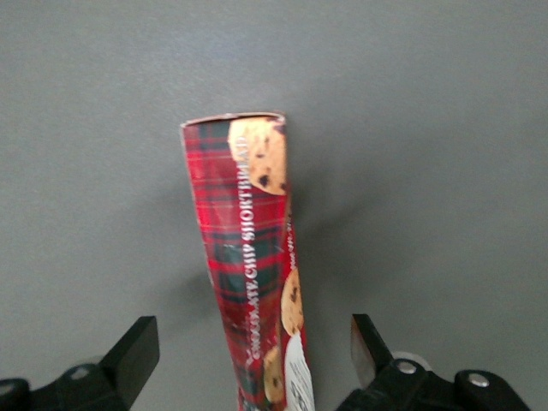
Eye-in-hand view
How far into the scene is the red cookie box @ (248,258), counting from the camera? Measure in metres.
0.148
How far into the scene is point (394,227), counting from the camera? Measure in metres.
0.237
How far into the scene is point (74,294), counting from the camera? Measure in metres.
0.233
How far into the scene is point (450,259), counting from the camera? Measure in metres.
0.246
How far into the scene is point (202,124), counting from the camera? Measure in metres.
0.136
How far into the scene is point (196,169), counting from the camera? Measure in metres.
0.146
